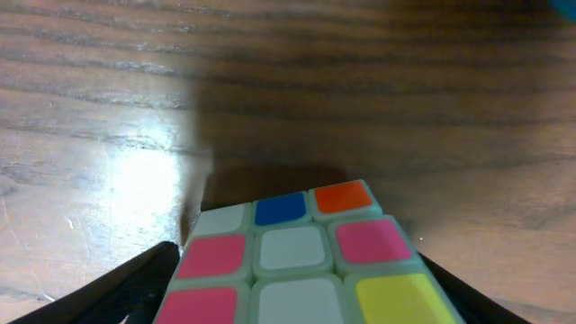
Operator: Which is nearest the camera out of the colour cube at (302, 265) and pixel (538, 157)?
Robot: The colour cube at (302, 265).
Operator: Depth of pixel (397, 97) from the viewer?
Robot: 8.7 centimetres.
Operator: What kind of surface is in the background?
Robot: It is a brown, shiny surface with a wood grain.
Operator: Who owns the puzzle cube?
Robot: The photo can't show who owns it.
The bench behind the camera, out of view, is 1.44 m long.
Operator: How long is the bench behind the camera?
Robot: 1.44 m
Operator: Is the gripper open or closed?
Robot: It is open, with its dark fingers spread apart on either side of the cube.
